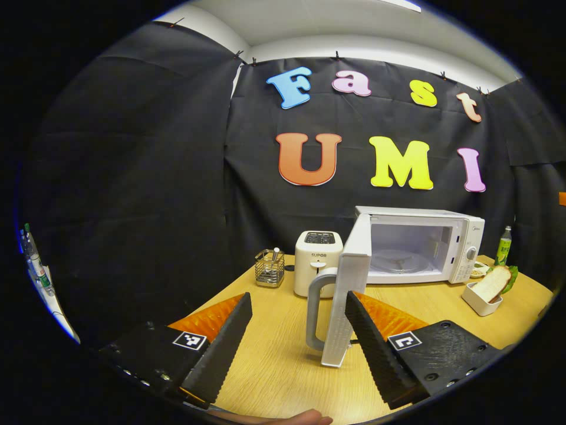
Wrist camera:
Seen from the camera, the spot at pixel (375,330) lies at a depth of 3.0in.
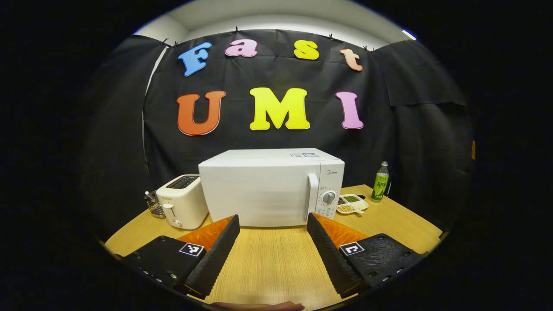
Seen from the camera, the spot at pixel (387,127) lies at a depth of 29.2in.
